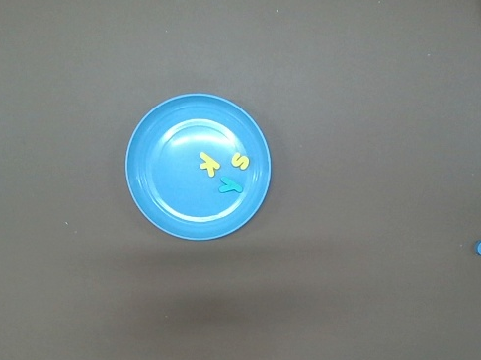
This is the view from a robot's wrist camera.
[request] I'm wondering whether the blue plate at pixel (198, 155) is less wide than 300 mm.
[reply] Yep
